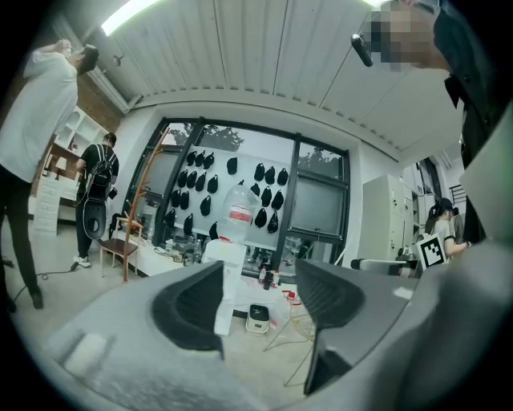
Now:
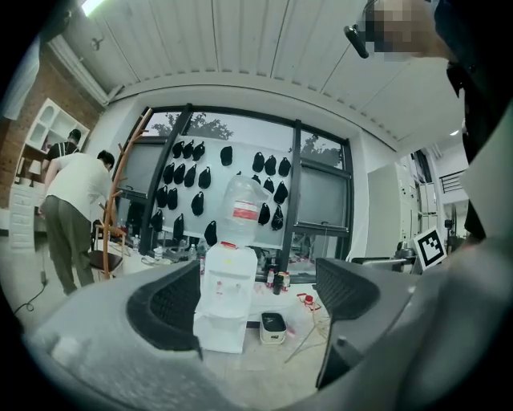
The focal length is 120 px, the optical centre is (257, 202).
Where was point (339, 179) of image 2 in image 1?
[335, 189]
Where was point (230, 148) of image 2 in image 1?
[235, 159]
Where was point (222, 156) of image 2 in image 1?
[228, 166]
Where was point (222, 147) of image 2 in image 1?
[229, 158]
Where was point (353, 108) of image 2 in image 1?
[352, 121]
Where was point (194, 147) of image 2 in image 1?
[205, 157]
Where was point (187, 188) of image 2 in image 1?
[198, 192]
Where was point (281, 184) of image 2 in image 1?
[279, 192]
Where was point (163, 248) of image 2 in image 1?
[174, 241]
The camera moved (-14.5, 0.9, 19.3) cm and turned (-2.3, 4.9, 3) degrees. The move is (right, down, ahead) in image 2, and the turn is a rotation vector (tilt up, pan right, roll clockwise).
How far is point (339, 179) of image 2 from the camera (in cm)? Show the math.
In image 1: (335, 189)
Lens distortion: too large to triangulate
Depth: about 150.6 cm
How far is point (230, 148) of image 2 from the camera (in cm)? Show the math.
In image 1: (235, 159)
Lens distortion: small
With the camera's turn undone = (235, 159) rotated by (2.3, -4.9, -3) degrees = (221, 154)
Shift in x = 221 - 230 = -9 px, too small to triangulate
Depth: about 138.2 cm
